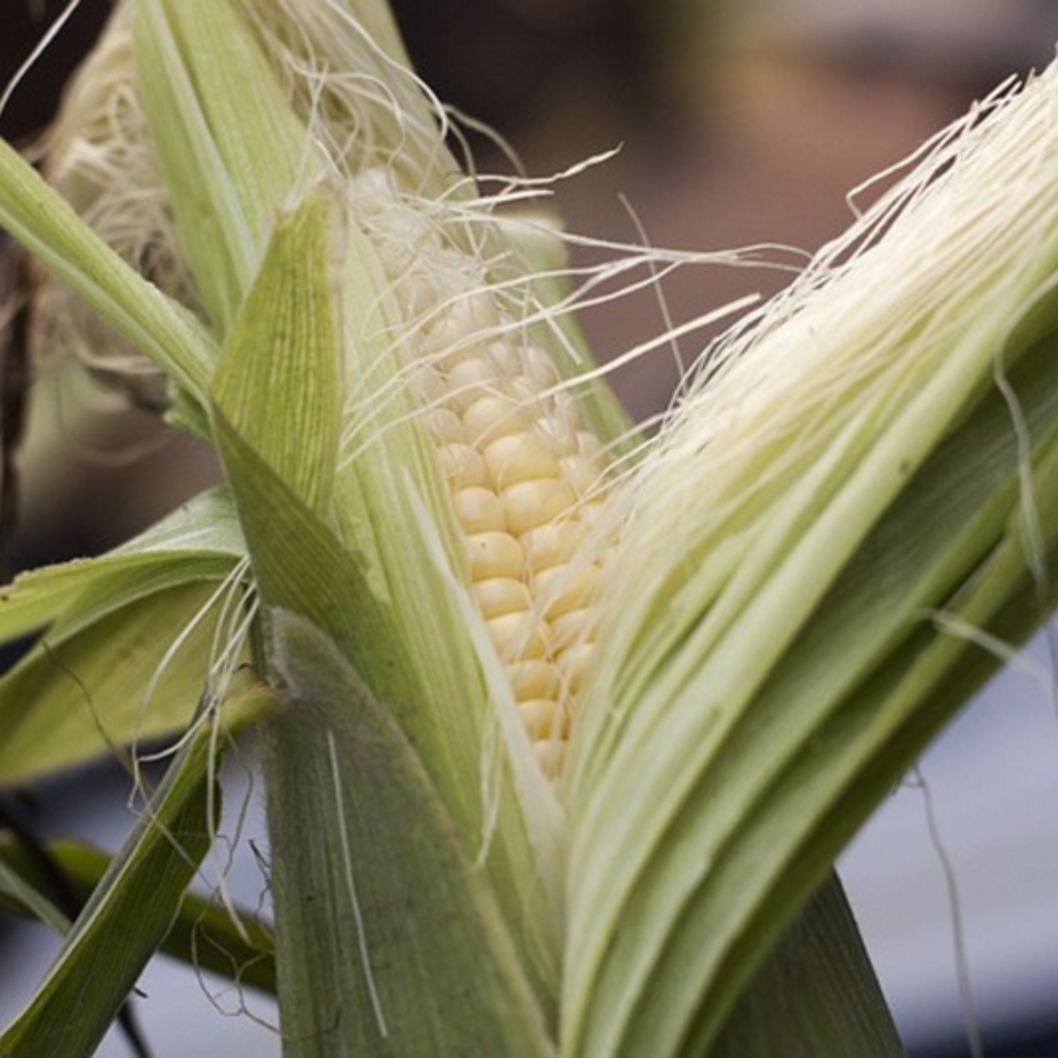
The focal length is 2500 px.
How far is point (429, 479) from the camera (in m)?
0.32
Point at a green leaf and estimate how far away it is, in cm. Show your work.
Position in the image: (292, 352)
Opposite edges: (300, 499), (320, 185)
Apparent size = sqrt((320 - 300)^2 + (499 - 185)^2) = 315 px
Actual size ≈ 3.7 cm
Depth = focal length * actual size / apparent size = 2500 * 3.7 / 315 = 29.4 cm
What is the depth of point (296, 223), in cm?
28.7
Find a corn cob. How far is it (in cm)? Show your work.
Position in the image: (501, 463)
Opposite edges: (376, 171), (560, 773)
Apparent size = sqrt((560 - 376)^2 + (773 - 171)^2) = 629 px
Actual size ≈ 8.3 cm
Depth = focal length * actual size / apparent size = 2500 * 8.3 / 629 = 33.0 cm
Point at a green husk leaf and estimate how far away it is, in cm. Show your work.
Position in the image: (374, 576)
Opposite edges: (266, 255), (552, 993)
Apparent size = sqrt((552 - 266)^2 + (993 - 255)^2) = 791 px
Actual size ≈ 9.4 cm
Depth = focal length * actual size / apparent size = 2500 * 9.4 / 791 = 29.7 cm
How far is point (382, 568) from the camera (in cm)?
31.2
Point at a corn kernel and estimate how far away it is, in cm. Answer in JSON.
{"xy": [519, 459], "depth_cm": 32.9}
